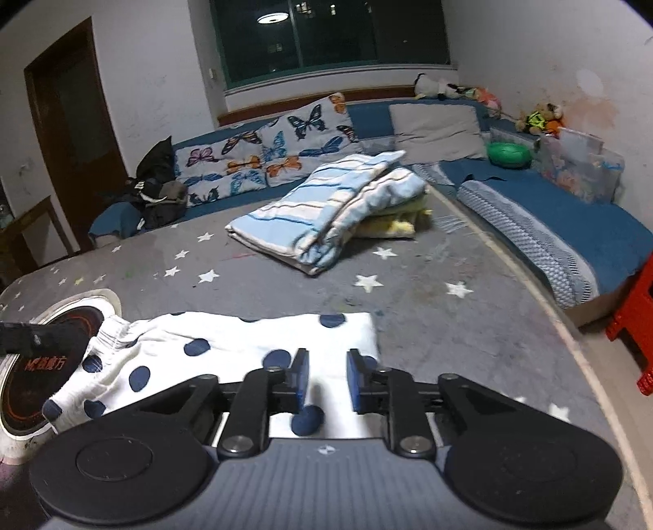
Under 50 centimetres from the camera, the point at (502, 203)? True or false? False
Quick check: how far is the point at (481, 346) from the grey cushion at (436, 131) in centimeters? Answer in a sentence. I get 176.7 centimetres.
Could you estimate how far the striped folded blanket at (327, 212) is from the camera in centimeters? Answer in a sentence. The striped folded blanket at (327, 212) sits about 31.8 centimetres away.
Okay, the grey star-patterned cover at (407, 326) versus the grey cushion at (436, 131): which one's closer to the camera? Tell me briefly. the grey star-patterned cover
